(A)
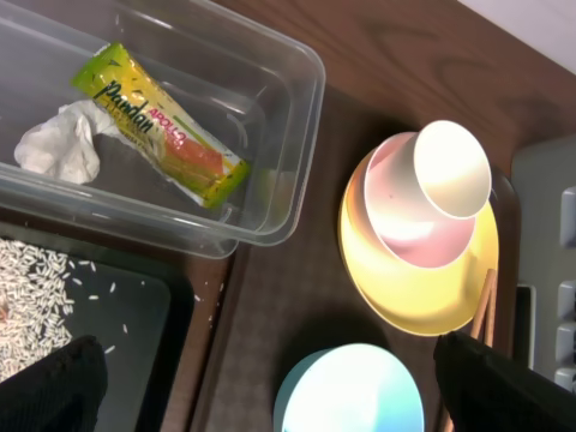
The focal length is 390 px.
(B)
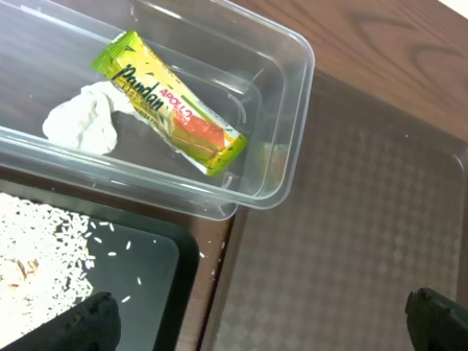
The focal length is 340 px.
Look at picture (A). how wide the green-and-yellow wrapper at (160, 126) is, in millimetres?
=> Roughly 44 mm
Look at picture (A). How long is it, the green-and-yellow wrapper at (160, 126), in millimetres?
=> Roughly 133 mm
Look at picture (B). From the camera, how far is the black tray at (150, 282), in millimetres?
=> Roughly 282 mm
